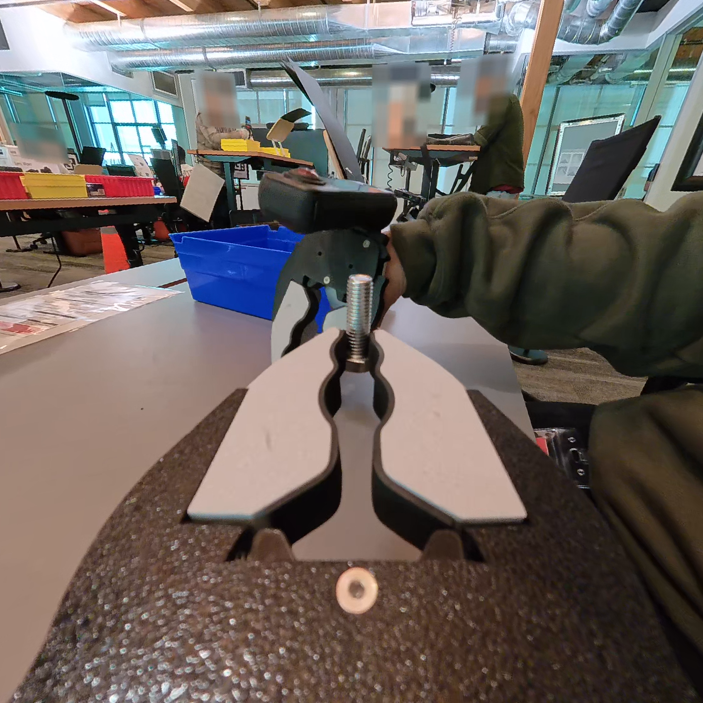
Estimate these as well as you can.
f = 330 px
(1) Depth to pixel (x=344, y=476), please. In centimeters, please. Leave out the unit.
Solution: 22.6
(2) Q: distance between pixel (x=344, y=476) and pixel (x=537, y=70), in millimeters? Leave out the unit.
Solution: 4293
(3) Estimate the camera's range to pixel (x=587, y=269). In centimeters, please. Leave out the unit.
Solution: 26.6
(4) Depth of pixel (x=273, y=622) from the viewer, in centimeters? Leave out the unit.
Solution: 4.5
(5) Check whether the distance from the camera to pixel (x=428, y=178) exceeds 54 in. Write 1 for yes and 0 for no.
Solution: 1
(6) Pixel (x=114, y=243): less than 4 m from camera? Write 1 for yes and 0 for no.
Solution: 1
